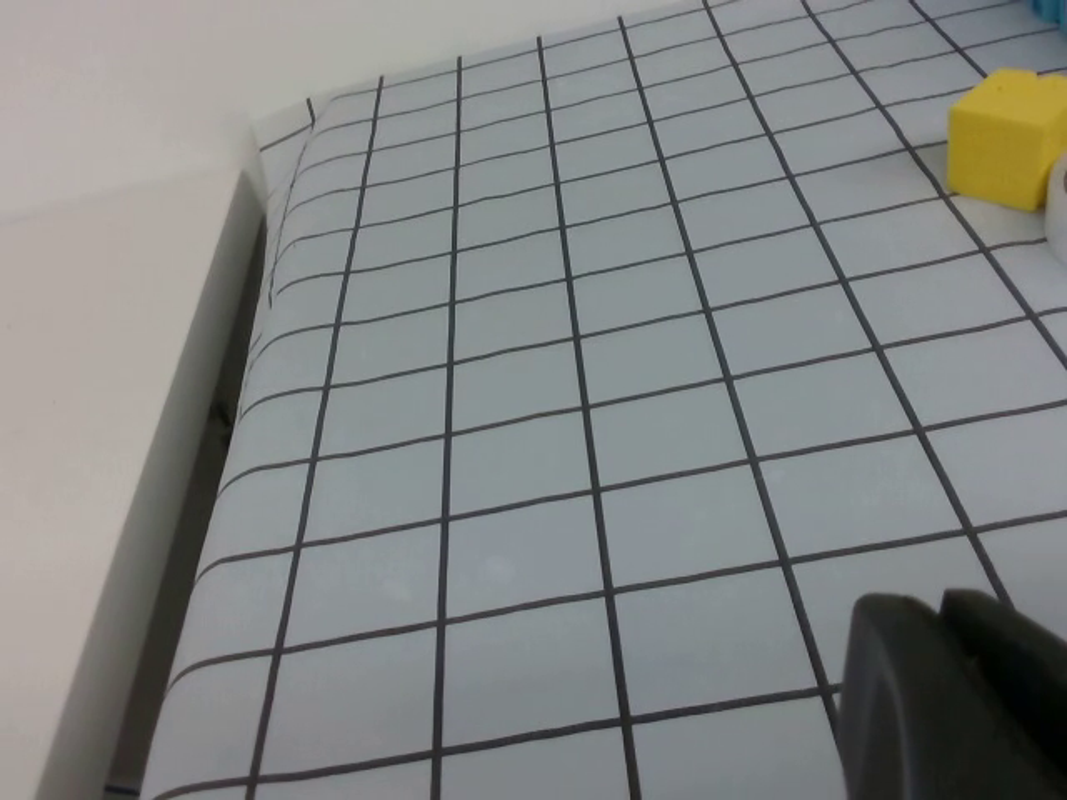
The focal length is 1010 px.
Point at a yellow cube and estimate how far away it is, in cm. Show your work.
Location: (1004, 137)
Edge pixels: (1006, 69), (1006, 207)
Apparent size = 207 - 69 = 138 px
Real size ≈ 5.1 cm
Distance from the camera = focal length × real size / apparent size = 1010 × 5.1 / 138 = 37.3 cm
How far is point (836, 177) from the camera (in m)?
0.41
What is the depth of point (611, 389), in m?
0.34
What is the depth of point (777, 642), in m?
0.25
